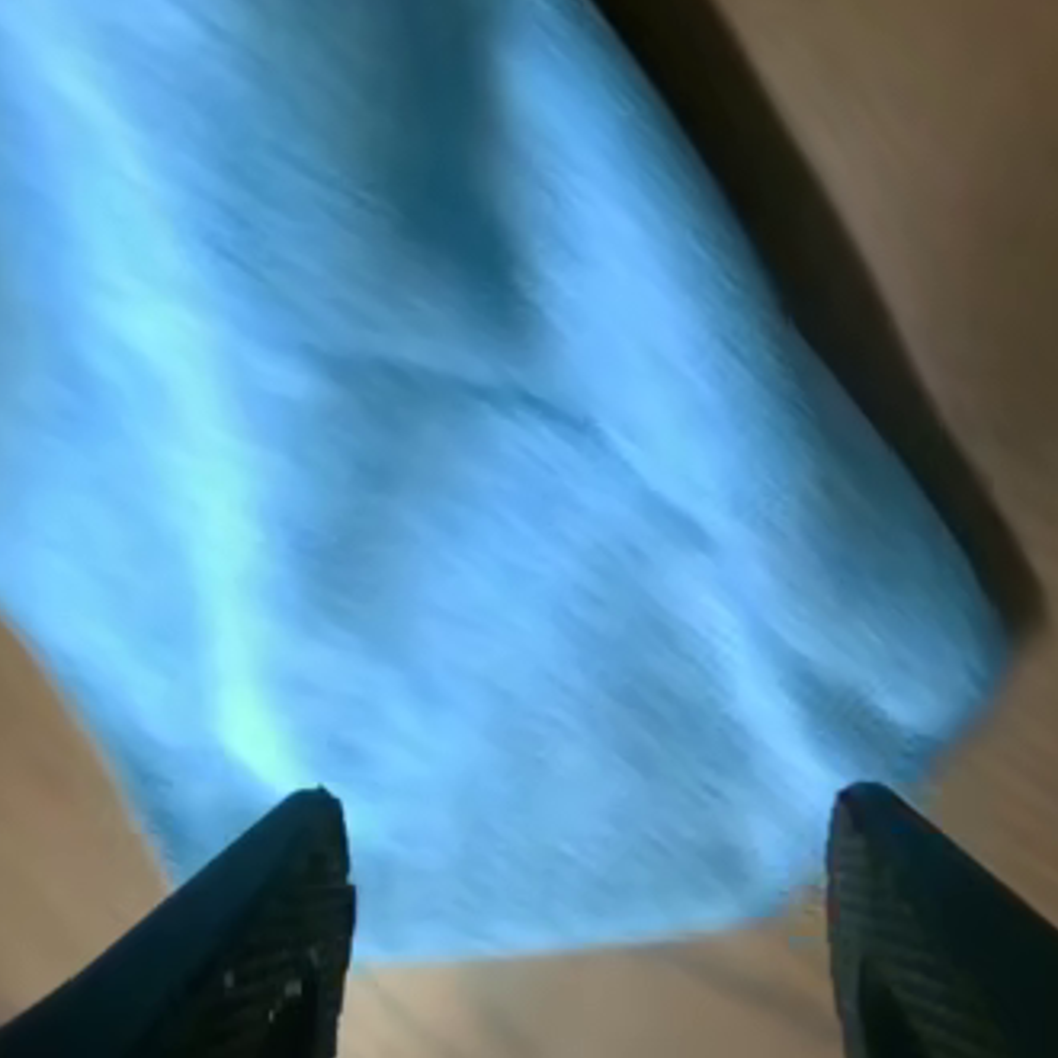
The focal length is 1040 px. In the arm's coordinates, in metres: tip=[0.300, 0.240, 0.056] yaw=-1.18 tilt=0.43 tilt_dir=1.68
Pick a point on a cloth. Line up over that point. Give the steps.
Cloth: at (203, 209)
Going straight down, the gripper lands at: (760, 593)
Offset right in the image ≈ -0.094 m
Offset up in the image ≈ 0.053 m
Image right, in the arm's axes = (cos(yaw), sin(yaw)) = (cos(-1.18), sin(-1.18)) = (0.381, -0.925)
Image up, in the arm's axes = (-sin(yaw), cos(yaw)) = (0.925, 0.381)
Move = offset right × image right + offset up × image up = -0.094 × (0.381, -0.925) + 0.053 × (0.925, 0.381) = (0.013, 0.107) m
Target = tip + move = (0.300, 0.240) + (0.013, 0.107) = (0.313, 0.347) m
Length of the move = √(0.013² + 0.107²) = 0.108 m
Lined up to begin with (within 0.02 m)? 0.108 ≥ 0.02, so no
